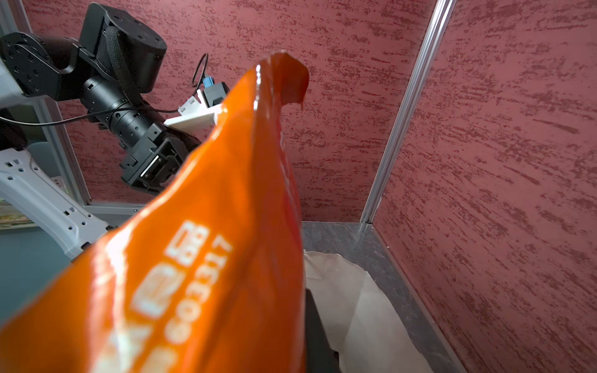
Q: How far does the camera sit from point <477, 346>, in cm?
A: 45.0 cm.
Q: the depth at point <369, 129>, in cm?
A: 70.6 cm.
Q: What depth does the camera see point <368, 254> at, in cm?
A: 69.2 cm.
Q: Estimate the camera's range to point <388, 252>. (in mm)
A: 711 mm.
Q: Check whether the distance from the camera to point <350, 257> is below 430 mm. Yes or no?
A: No.
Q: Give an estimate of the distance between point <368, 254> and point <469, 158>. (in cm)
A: 37.9 cm.
